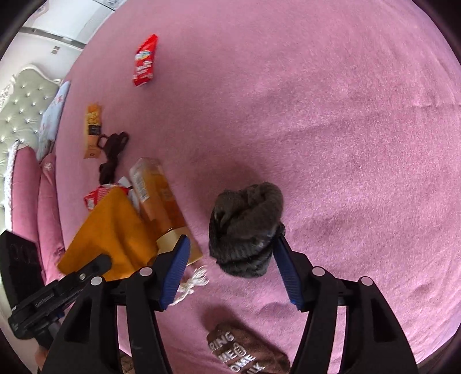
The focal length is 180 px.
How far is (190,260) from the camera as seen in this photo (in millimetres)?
158

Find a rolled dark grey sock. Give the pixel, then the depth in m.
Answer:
(245, 230), 0.102 m

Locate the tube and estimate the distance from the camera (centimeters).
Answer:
(158,198), 15.7 centimeters

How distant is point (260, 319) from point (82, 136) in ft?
1.744

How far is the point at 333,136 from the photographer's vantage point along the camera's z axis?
0.370 ft

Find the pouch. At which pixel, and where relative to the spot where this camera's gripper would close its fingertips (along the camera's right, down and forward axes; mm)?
(115, 233), offset (-116, 4, 18)

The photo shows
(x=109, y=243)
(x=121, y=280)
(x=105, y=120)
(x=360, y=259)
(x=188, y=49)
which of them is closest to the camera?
(x=121, y=280)

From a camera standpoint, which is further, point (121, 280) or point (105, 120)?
point (105, 120)

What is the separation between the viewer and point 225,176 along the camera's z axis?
5.97 inches

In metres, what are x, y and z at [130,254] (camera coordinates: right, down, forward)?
(-0.097, 0.060, 0.147)

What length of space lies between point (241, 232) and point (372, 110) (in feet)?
0.456

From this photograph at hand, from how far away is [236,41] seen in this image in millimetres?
144

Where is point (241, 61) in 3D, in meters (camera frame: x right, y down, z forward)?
(0.012, -0.133, 0.142)

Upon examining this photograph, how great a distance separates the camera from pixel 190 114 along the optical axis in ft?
0.552

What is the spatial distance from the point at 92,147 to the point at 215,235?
0.999 ft

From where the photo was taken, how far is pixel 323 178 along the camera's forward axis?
11.7cm

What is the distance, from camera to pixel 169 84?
18.4 cm

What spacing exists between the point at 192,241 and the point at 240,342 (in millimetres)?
112

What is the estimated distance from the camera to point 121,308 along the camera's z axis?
0.812 ft

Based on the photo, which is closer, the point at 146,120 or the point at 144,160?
the point at 144,160
